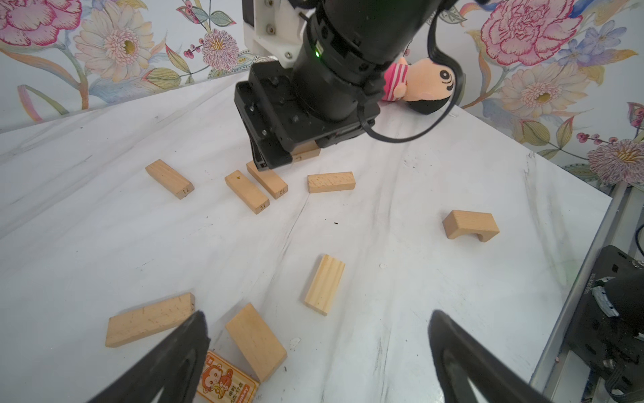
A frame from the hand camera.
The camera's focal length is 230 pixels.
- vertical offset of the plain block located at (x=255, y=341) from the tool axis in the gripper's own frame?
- It's 12.3 cm down in the gripper's frame.
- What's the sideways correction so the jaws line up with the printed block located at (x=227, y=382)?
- Probably 8.2 cm left.
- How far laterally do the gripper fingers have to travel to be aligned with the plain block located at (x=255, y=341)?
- 5.8 cm left, approximately.
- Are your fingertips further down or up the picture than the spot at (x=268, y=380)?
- In the picture, the fingertips appear further up.
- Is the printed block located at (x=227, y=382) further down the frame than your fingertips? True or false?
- True.
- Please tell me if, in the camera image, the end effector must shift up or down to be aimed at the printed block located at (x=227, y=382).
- Nudge it down.
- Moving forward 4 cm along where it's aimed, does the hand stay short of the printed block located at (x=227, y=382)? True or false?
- true
